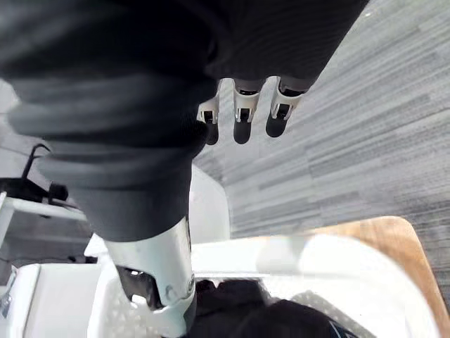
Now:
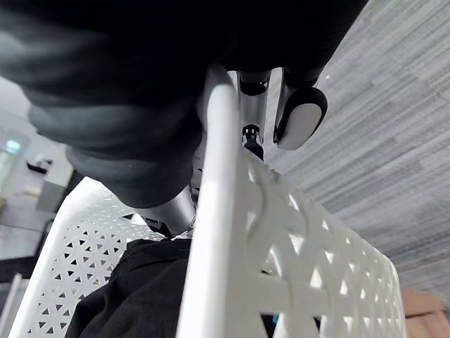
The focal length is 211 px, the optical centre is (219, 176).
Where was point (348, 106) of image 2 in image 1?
[385, 52]
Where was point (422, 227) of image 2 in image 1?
[432, 192]
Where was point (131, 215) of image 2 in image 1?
hidden
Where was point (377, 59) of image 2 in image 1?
[429, 2]
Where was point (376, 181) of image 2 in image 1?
[395, 140]
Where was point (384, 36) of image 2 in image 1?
out of view
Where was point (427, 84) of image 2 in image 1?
out of view
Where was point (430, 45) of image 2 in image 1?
out of view
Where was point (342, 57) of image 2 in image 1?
out of view
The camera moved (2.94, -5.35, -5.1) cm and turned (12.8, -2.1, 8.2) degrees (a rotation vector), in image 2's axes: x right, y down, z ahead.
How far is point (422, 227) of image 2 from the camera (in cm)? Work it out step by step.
Match in image 1: (432, 192)
Lens distortion: small
Corrected for the turn = (432, 192) rotated by (-12.8, 2.1, -8.2) degrees = (458, 209)
Parallax in x = 458 − 422 = 36 px
Pixels from centre = 458 − 219 = 239 px
Depth = (focal length × move right − pixels from centre × move ahead) ÷ parallax = (211 × 2.94 − 239 × (-5.1)) ÷ 36 = (620.34 − (-1218.9)) ÷ 36 = 1839.24 ÷ 36 = 51.1 cm
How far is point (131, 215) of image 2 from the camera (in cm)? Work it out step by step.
Match in image 1: hidden, so can't triangulate
Depth ≈ 22.3 cm
